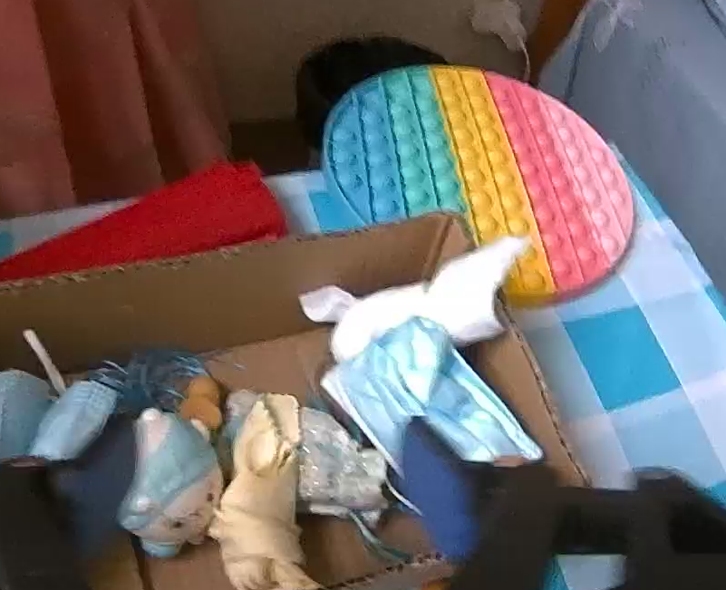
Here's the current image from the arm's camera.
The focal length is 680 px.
From the lens, point (120, 166) is about 55.8 cm away.
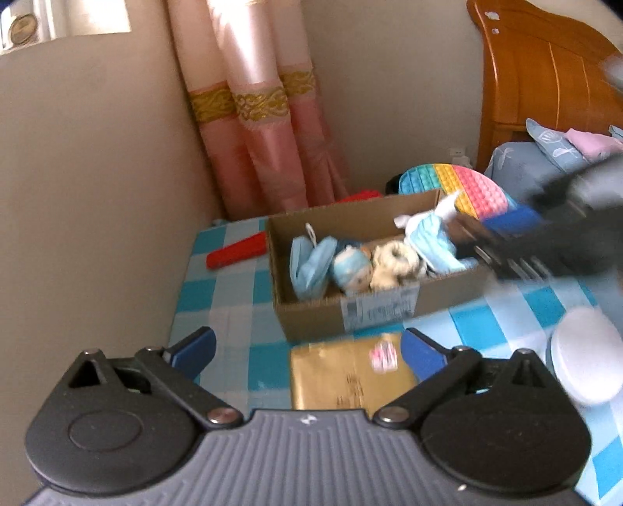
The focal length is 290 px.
From the lens, point (81, 206) is about 20.0 cm away.
